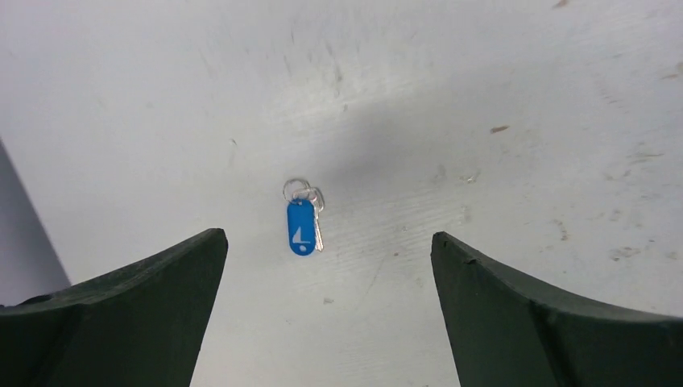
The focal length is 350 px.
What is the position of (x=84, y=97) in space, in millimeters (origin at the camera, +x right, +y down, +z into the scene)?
(-205, -81, 276)

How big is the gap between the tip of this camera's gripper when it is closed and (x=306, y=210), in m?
0.13

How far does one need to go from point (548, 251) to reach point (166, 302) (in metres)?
0.28

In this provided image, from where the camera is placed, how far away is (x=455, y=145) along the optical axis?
0.26 m

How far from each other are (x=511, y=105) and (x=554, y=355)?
229 mm

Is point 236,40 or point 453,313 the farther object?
point 236,40

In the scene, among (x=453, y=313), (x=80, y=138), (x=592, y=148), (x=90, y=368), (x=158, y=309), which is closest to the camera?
(x=90, y=368)

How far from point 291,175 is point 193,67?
0.362 feet

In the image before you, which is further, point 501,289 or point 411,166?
point 411,166

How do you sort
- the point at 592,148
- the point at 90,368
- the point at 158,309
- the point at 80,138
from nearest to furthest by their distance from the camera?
the point at 90,368
the point at 158,309
the point at 592,148
the point at 80,138

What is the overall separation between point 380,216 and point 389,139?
6.1 cm

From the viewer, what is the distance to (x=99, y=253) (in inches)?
12.11

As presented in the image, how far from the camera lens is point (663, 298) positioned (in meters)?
0.27

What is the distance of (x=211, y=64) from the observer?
263 mm

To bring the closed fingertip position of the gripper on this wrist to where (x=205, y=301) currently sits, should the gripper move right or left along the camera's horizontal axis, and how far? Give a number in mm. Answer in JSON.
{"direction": "left", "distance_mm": 44}

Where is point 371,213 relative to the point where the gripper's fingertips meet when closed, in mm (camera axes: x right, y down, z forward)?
(31, -5, 130)

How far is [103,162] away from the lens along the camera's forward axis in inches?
11.33

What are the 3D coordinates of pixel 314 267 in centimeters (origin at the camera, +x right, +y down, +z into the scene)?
(-2.1, 5.8, 29.3)

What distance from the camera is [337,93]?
0.854 feet

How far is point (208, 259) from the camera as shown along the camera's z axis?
129 mm

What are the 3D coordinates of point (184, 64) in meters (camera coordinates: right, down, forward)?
(-0.118, -0.102, 0.264)

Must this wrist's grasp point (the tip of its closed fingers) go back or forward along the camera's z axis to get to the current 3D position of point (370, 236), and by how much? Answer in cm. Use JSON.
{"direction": "forward", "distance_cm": 13.4}

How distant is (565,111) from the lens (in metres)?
0.25

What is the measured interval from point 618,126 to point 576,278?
0.394 feet

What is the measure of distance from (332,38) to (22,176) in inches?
11.34

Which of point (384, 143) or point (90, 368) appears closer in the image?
point (90, 368)

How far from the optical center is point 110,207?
0.973 feet
